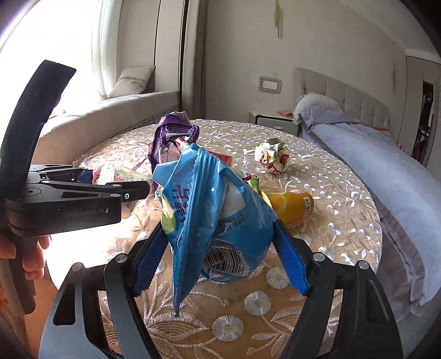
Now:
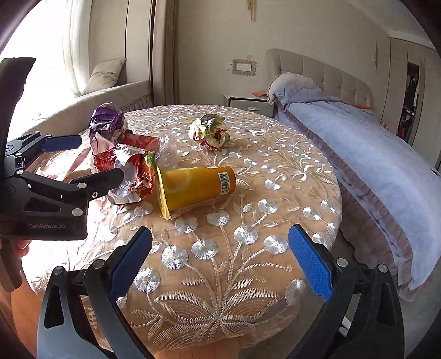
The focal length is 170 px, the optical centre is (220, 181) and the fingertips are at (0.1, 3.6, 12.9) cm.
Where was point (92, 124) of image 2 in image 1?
[164, 133]
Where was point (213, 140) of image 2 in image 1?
[279, 165]
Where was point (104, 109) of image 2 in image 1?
[175, 118]
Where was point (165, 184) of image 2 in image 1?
[272, 207]
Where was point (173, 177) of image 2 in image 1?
[276, 201]
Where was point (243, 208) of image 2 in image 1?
[318, 231]
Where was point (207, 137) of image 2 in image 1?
[275, 161]
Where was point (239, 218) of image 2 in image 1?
[317, 240]
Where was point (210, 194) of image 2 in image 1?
[297, 216]
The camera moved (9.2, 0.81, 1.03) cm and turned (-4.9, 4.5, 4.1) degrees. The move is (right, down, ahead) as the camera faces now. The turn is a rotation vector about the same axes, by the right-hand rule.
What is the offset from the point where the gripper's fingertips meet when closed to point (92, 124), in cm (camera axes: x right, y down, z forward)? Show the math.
Match in image 1: (164, 133)
Lens distortion: too large to triangulate
Depth ≈ 18.7 cm
Right of the camera ≈ -18.8 cm
Down from the camera ≈ -8.4 cm
Offset = (right, down, depth) - fingertips = (-18.8, -8.4, 18.7) - (0.1, 3.6, 12.9) = (-18.9, -12.0, 5.8) cm
Would the fingertips close on that exact spot? no
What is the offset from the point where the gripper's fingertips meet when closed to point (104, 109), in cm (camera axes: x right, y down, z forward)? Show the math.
Match in image 1: (175, 118)
Lens distortion: too large to triangulate
Depth ≈ 20.2 cm
Right of the camera ≈ -17.9 cm
Down from the camera ≈ -11.2 cm
Offset = (right, down, depth) - fingertips = (-17.9, -11.2, 20.2) - (0.1, 3.6, 12.9) = (-18.0, -14.8, 7.3) cm
Would the fingertips close on that exact spot? no
